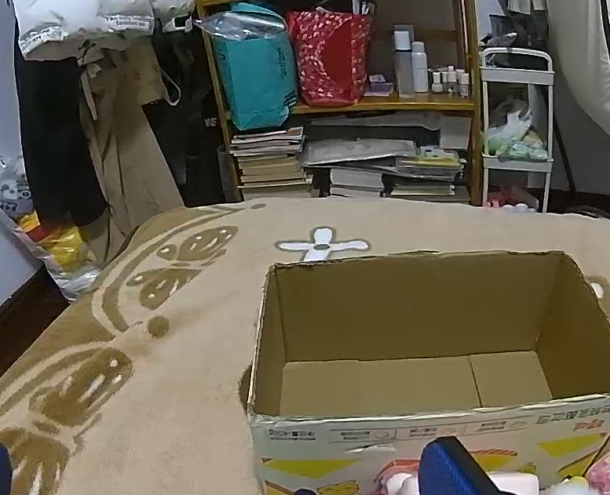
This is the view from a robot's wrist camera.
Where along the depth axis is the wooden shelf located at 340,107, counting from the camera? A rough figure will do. That's 1229 mm.
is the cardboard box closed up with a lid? no, the box is open at the top.
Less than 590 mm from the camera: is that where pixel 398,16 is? No.
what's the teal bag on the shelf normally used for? carrying things
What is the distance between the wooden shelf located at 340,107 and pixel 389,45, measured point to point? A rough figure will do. My estimate is 254 mm.
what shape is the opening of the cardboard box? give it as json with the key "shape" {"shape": "rectangle"}
